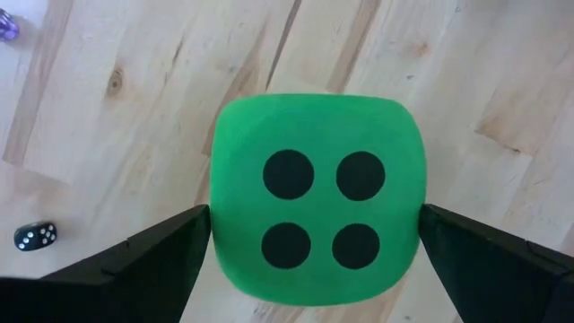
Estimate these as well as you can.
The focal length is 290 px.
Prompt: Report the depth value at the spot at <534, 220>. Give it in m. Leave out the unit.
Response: 0.189

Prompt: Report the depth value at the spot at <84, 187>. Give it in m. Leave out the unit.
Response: 0.173

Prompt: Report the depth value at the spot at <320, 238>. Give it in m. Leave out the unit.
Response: 0.098

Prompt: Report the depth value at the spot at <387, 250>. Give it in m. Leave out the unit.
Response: 0.100

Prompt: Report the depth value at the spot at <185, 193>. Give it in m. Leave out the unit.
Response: 0.177

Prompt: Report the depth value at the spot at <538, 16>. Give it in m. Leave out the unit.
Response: 0.175

